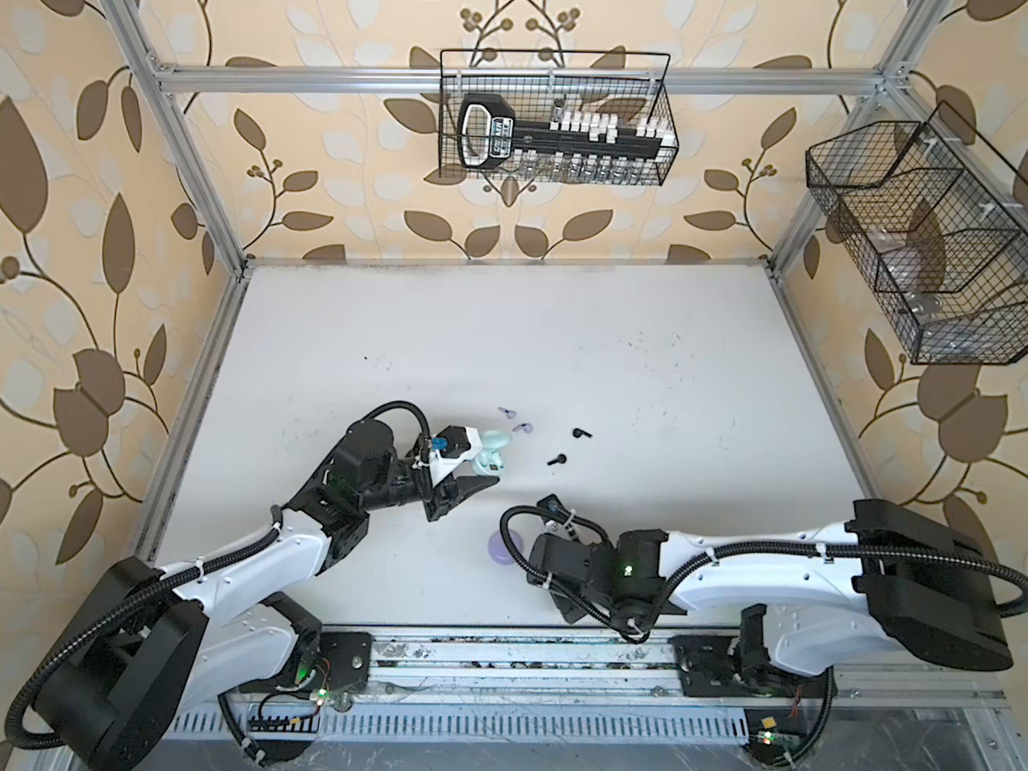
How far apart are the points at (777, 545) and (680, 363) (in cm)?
58.8
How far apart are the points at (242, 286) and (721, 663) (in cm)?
107.9
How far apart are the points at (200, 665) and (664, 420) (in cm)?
76.5
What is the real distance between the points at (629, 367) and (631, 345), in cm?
5.2
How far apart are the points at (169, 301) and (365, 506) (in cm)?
59.4
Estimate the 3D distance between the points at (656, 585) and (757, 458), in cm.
48.0
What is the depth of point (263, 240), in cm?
122.6
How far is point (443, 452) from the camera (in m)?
0.67
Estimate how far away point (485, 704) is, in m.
0.72
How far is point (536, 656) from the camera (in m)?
0.76
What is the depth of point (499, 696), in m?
0.73
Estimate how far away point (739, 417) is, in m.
0.98
